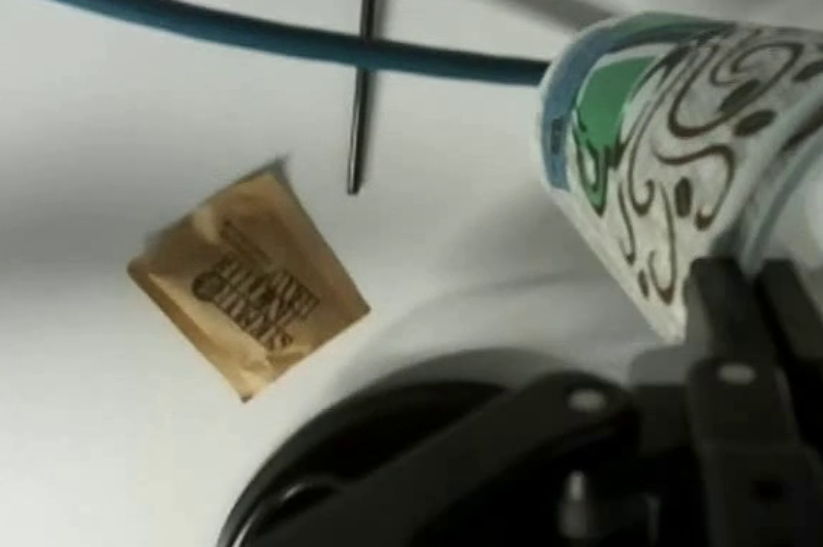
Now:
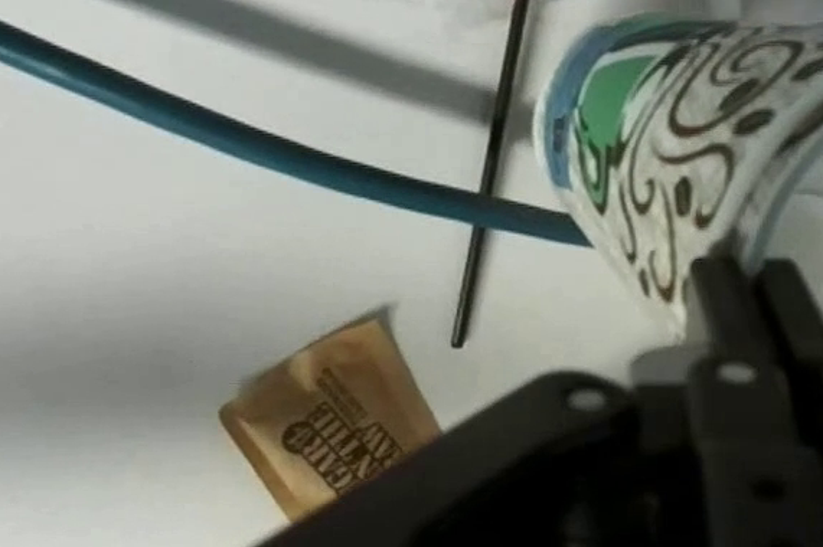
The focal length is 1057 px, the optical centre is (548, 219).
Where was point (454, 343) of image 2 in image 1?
[350, 190]
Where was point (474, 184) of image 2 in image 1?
[354, 22]
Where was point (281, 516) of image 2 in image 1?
[204, 361]
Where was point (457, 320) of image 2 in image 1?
[351, 167]
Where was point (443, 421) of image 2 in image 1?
[347, 260]
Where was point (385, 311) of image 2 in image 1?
[279, 163]
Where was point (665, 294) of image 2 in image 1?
moved
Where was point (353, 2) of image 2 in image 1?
out of view
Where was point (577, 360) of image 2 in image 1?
[472, 197]
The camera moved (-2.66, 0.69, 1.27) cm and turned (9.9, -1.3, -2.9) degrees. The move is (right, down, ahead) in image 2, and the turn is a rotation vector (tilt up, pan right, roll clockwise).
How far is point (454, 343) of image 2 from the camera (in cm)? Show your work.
Same point in image 1: (350, 190)
Lens distortion: small
Corrected for the turn = (350, 190) rotated by (-9.9, 1.3, 2.9) degrees = (370, 364)
Disparity in x = 370 - 454 = -84 px
Pixels from centre = 370 - 548 = -178 px
Depth = (focal length · move right - pixels from centre · move ahead) / disparity = (1057 · (-2.66) - (-178) · 1.27) / (-84) = (-2811.62 - (-226.06)) / (-84) = -2585.56 / (-84) = 30.8 cm
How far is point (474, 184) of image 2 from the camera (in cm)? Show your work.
Same point in image 1: (354, 22)
Lens distortion: small
Corrected for the turn = (354, 22) rotated by (-9.9, 1.3, 2.9) degrees = (387, 198)
Disparity in x = 387 - 474 = -87 px
Pixels from centre = 387 - 548 = -161 px
Depth = (focal length · move right - pixels from centre · move ahead) / disparity = (1057 · (-2.66) - (-161) · 1.27) / (-87) = (-2811.62 - (-204.47)) / (-87) = -2607.15 / (-87) = 30.0 cm
